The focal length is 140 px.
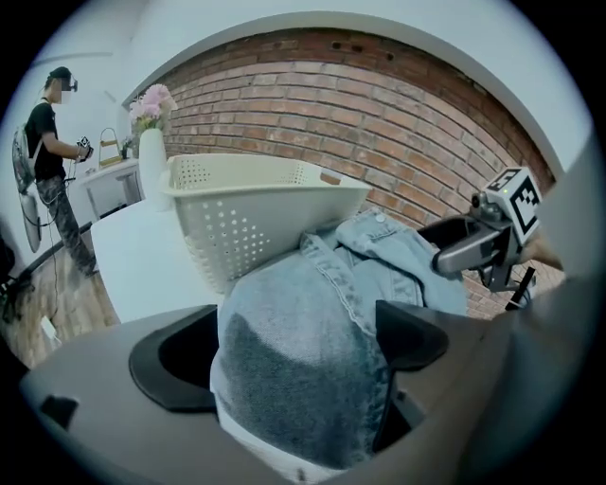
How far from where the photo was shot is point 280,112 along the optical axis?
453 mm

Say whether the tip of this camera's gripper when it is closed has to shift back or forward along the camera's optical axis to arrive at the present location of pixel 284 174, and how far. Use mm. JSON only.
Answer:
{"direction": "forward", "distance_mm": 301}

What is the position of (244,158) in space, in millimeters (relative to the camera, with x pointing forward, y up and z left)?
(307, 197, 139)

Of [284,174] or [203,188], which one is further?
[284,174]

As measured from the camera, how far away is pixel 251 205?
0.125m

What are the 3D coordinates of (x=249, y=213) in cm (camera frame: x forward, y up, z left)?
(13.0, 2.5, 5.0)

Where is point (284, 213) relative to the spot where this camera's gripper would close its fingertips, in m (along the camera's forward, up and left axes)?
(0.051, 0.083, 0.028)

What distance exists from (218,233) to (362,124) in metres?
0.558

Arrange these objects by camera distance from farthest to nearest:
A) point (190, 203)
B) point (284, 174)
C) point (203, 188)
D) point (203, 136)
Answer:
point (203, 136) → point (284, 174) → point (203, 188) → point (190, 203)

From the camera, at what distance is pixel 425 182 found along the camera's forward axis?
0.402 m

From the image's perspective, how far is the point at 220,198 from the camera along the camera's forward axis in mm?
101

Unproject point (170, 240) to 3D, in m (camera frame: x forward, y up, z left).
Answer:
(0.228, -0.001, 0.263)

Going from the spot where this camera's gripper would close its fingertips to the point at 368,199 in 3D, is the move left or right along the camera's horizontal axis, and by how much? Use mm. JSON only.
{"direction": "right", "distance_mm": 250}

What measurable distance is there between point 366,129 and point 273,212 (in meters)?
0.502

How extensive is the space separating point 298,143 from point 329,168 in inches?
6.12

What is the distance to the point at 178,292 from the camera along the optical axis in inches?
6.22

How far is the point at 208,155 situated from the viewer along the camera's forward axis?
0.250 meters

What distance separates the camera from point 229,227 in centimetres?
12.5

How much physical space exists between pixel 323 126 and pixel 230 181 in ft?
1.283

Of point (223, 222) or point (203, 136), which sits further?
point (203, 136)

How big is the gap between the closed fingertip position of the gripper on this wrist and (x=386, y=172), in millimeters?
535

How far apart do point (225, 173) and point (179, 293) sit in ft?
0.888

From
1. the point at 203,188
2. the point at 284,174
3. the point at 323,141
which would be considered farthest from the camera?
the point at 323,141

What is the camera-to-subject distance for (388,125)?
1.195ft

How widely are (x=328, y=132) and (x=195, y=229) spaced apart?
0.545 meters

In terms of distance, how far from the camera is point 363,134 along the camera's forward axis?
1.346 ft

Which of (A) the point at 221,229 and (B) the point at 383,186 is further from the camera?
(B) the point at 383,186
